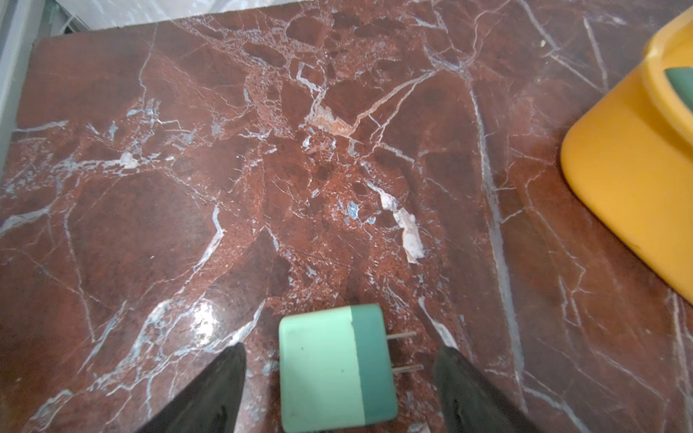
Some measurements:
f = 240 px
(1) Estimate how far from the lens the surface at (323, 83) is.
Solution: 188 mm
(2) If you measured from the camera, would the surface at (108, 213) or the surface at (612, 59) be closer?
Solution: the surface at (108, 213)
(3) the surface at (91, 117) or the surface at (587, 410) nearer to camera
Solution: the surface at (587, 410)
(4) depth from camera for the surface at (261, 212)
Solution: 148 mm
